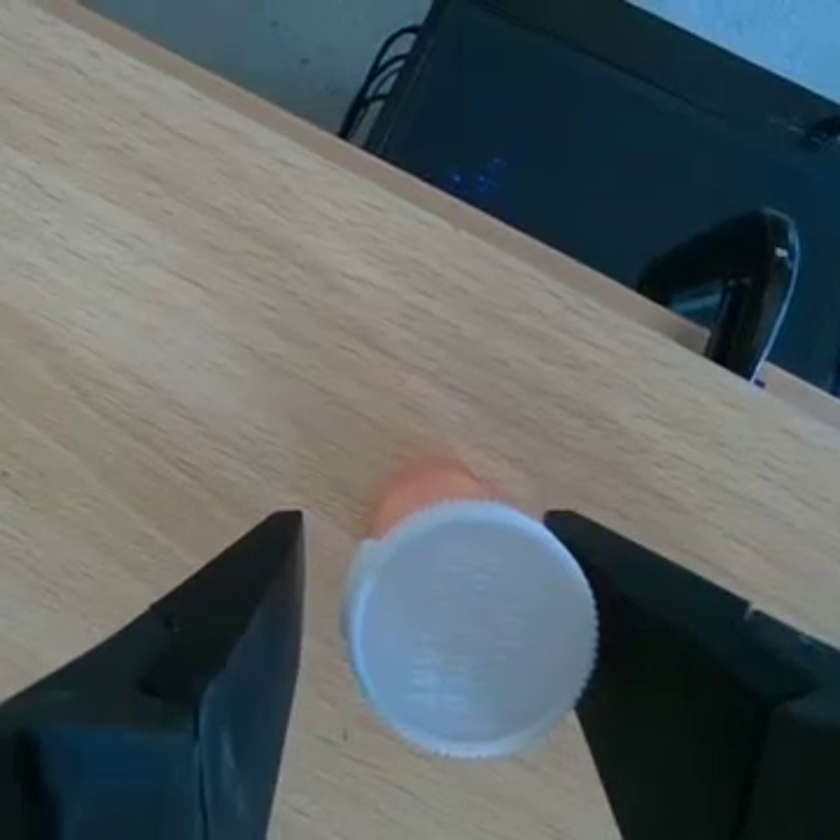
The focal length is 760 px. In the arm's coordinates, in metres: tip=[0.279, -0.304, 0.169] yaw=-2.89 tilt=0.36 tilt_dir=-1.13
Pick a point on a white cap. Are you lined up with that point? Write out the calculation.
White cap: at (472, 628)
Going straight down, the gripper lands at: (429, 548)
Gap right in the picture ≈ 0.004 m
Gap up in the picture ≈ -0.003 m
Picture right, in the arm's axes = (cos(yaw), sin(yaw)) = (cos(-2.89), sin(-2.89)) = (-0.969, -0.249)
Picture up, in the arm's axes = (-sin(yaw), cos(yaw)) = (0.249, -0.969)
Move = gap right × picture right + gap up × picture up = 0.004 × (-0.969, -0.249) + (-0.003) × (0.249, -0.969) = (-0.005, 0.002) m
Goal = tip + move = (0.279, -0.304) + (-0.005, 0.002) = (0.274, -0.302) m
Distance to move = √((-0.005)² + 0.002²) = 0.005 m
Lined up (within 0.02 m)? 0.005 < 0.02, so yes
